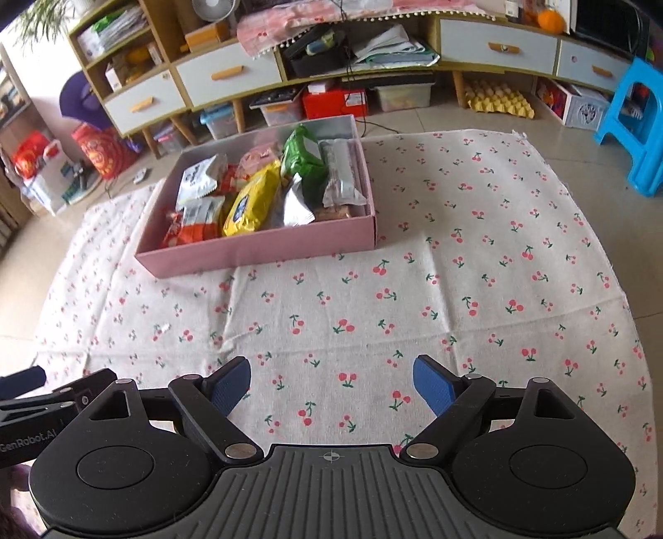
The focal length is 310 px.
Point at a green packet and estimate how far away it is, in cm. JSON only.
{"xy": [302, 158], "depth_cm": 29.1}
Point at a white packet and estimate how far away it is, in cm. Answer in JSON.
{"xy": [298, 214], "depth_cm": 27.3}
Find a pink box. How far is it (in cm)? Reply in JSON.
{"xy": [353, 234], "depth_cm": 27.0}
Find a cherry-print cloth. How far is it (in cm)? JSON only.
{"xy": [487, 274], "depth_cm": 25.4}
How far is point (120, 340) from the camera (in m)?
0.280
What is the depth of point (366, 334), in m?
0.245
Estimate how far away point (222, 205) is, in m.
0.315
